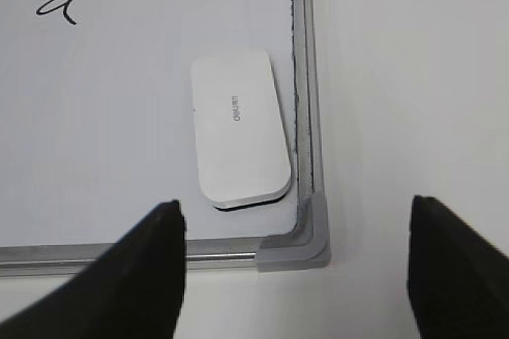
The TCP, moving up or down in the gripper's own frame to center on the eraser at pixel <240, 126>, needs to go 80 mm down.
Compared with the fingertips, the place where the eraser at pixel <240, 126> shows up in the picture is higher.
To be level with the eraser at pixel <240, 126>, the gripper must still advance 240 mm.
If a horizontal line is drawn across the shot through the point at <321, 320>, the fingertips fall above it.
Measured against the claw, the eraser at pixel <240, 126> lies left.
